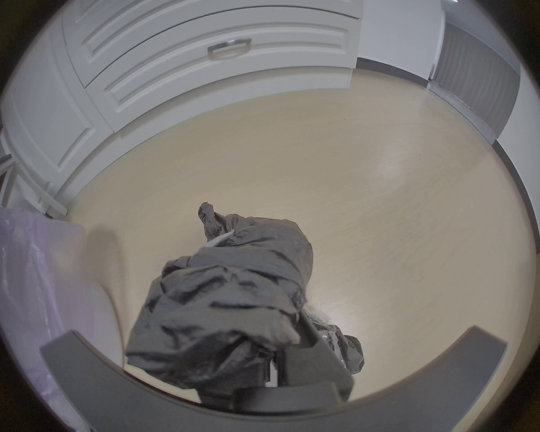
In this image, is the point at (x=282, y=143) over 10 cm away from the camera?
yes
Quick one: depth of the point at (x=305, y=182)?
19.7 cm
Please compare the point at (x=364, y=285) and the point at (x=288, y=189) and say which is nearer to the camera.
the point at (x=364, y=285)
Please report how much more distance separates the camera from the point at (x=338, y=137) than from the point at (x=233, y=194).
4.2 cm
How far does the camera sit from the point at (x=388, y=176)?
19.0 cm
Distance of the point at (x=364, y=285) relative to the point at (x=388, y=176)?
17.5 cm
